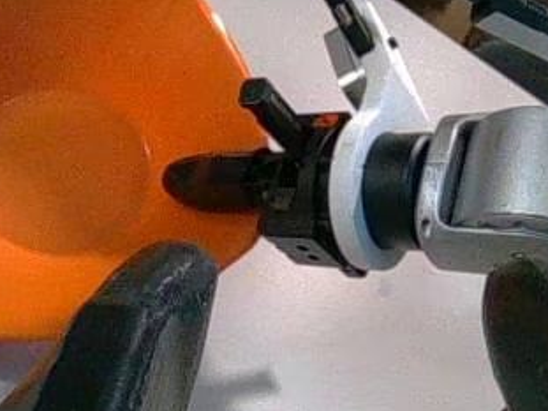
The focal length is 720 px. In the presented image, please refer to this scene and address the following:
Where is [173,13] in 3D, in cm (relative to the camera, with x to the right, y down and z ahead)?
(-4.8, -9.2, 34.5)

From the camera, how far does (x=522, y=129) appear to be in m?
0.24

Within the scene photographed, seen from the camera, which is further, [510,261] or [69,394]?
[510,261]

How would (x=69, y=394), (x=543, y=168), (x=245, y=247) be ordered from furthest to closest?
(x=245, y=247) → (x=543, y=168) → (x=69, y=394)

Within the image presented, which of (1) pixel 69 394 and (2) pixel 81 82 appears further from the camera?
(2) pixel 81 82

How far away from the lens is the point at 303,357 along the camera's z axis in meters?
0.36

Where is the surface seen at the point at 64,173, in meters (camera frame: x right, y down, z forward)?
(-0.098, -0.015, 0.339)

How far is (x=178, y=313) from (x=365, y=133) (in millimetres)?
199

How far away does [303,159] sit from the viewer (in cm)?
28.3

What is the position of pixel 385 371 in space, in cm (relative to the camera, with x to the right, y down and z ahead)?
(6.0, 8.9, 38.1)

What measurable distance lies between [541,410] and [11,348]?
244mm

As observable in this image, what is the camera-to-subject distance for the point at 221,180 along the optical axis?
1.021 feet

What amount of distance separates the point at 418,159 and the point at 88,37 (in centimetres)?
17.4

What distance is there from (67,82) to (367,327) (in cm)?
20.7

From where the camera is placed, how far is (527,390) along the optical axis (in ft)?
0.29

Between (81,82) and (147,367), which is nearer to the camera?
(147,367)

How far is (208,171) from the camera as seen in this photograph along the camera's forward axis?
316mm

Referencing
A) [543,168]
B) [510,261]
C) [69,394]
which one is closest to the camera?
[69,394]

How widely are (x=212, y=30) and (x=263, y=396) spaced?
17.3cm

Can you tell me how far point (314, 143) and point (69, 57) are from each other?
5.42 inches

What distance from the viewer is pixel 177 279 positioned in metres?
0.09

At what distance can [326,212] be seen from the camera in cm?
27.7

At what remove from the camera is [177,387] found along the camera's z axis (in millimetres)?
81
